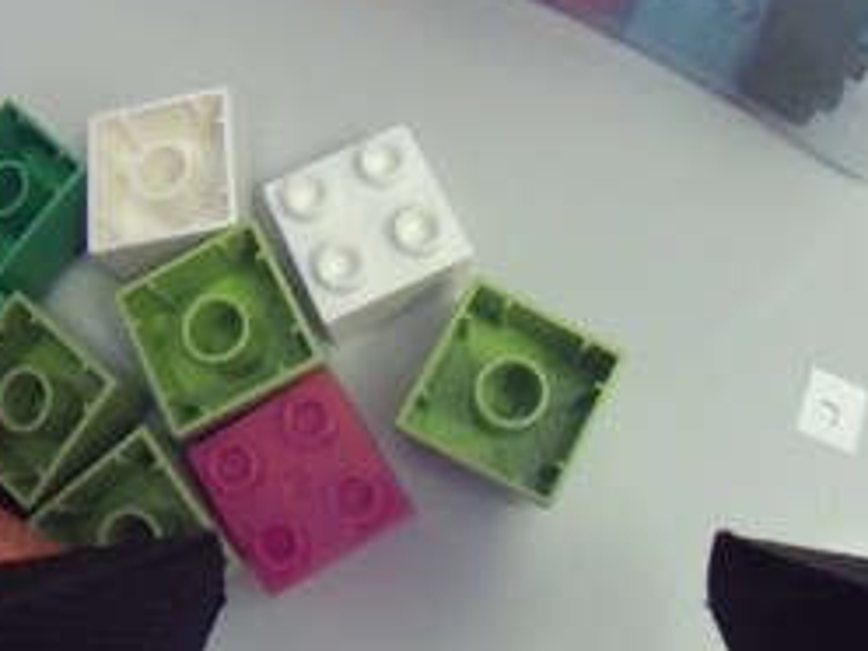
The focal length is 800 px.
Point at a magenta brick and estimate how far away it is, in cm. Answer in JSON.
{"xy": [302, 488], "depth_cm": 13.8}
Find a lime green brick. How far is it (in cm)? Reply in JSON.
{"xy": [519, 372], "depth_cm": 14.7}
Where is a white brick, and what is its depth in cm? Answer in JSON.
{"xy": [362, 218], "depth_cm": 15.0}
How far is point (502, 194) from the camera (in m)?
0.173
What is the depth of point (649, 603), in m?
0.156
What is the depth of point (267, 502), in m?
0.138
